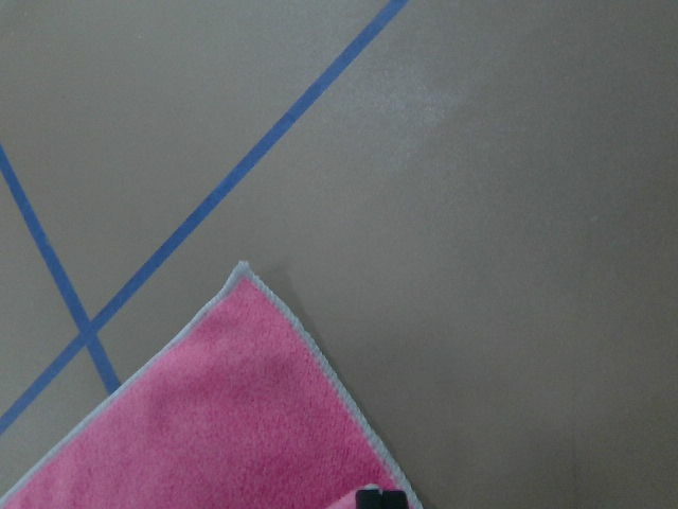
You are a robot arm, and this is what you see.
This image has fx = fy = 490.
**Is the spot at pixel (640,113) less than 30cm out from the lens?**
Yep

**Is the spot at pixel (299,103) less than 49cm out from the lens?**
Yep

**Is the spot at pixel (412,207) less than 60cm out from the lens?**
Yep

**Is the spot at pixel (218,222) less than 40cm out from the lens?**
Yep

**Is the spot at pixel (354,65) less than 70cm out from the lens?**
Yep

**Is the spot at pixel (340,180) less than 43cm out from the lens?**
Yep

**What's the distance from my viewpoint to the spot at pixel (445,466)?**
Approx. 21cm

